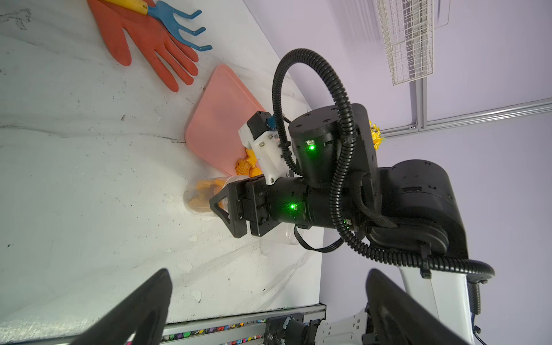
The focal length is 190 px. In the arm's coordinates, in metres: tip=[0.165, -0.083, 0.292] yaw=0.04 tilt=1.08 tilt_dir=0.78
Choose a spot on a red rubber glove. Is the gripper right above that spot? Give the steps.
Red rubber glove: pixel (152, 38)
Spot straight below the gripper: (102, 233)
Gap right in the picture ≈ 0.025 m
Gap up in the picture ≈ 0.280 m
Picture right, in the arm's axes = (cos(yaw), sin(yaw)) = (cos(0.04), sin(0.04)) = (0.999, 0.040)
Picture up, in the arm's axes = (-sin(yaw), cos(yaw)) = (-0.040, 0.999)
Move = gap right × picture right + gap up × picture up = 0.025 × (0.999, 0.040) + 0.280 × (-0.040, 0.999) = (0.014, 0.281) m
Goal = tip + move = (0.165, -0.083) + (0.014, 0.281) = (0.179, 0.198) m
Length of the move = √(0.014² + 0.281²) = 0.281 m
Lined up (within 0.02 m)? 0.281 ≥ 0.02, so no
